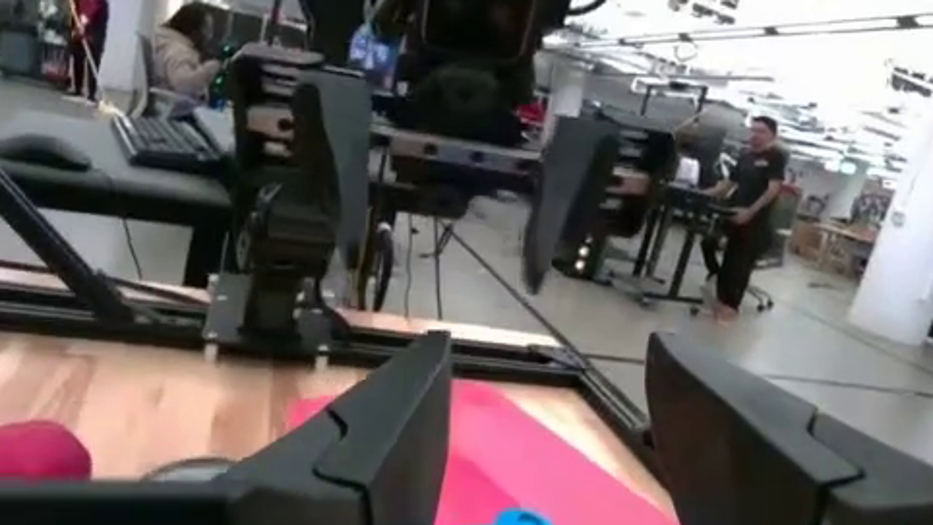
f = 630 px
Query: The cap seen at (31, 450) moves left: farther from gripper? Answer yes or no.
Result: Yes
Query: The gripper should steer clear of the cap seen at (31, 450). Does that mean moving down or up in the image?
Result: Up
